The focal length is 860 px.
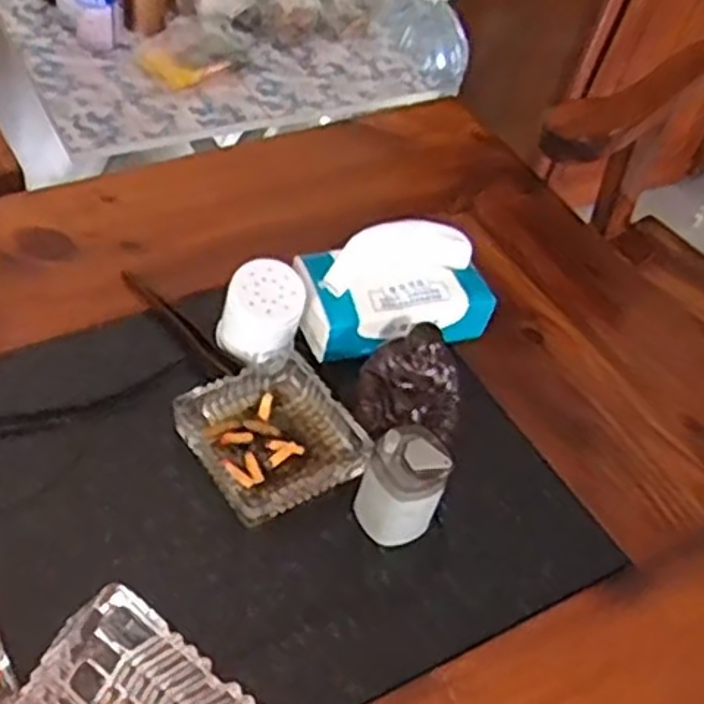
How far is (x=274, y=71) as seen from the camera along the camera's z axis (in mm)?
1316

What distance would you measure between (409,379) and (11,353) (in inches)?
13.12

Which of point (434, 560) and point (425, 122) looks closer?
point (434, 560)

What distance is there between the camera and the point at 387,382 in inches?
27.27

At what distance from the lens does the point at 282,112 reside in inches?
50.34

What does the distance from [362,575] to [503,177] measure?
49.8cm

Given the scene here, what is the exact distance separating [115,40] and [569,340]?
90.7 centimetres

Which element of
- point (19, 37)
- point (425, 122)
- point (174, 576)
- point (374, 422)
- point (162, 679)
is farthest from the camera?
point (19, 37)

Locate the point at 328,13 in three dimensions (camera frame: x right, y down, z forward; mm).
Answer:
(-41, -512, 1388)

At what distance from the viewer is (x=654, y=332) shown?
0.858 meters

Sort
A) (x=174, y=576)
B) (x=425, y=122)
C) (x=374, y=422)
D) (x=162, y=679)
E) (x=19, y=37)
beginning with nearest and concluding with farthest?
(x=162, y=679) → (x=174, y=576) → (x=374, y=422) → (x=425, y=122) → (x=19, y=37)

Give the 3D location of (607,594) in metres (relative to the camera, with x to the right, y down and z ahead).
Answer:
(0.191, 0.183, 0.649)

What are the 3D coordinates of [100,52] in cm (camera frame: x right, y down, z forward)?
(-38.0, -44.6, 131.8)

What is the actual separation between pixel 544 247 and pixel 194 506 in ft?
1.529

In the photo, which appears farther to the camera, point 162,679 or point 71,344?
point 71,344

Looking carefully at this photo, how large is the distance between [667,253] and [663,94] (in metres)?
0.294

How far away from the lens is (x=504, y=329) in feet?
2.682

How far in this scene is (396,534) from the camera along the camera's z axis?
0.645 metres

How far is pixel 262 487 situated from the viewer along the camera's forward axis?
25.92 inches

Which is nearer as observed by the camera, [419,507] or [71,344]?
[419,507]

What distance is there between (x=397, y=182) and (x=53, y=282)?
36.9 cm

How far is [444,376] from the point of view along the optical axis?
0.691m

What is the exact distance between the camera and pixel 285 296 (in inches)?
27.43
